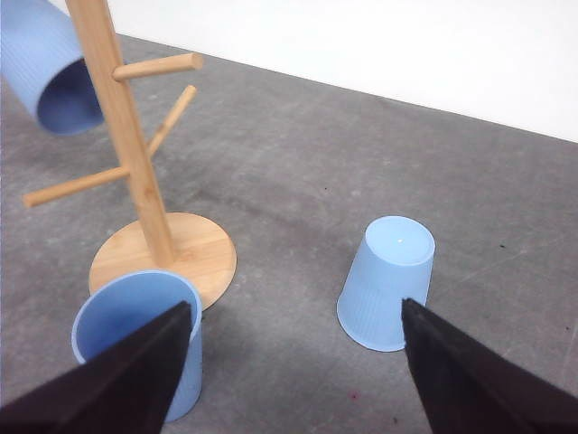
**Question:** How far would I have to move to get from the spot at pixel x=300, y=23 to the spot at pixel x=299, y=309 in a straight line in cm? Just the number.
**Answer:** 53.8

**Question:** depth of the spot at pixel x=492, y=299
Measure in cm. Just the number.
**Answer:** 42.4

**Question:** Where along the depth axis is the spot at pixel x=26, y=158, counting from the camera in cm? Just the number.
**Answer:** 58.0

